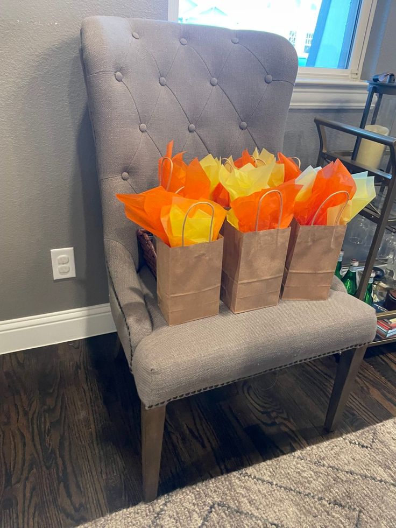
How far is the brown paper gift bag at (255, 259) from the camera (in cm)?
91.3
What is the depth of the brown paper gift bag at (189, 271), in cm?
85.7
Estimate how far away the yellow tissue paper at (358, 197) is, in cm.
94.8
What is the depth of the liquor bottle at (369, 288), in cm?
151.6
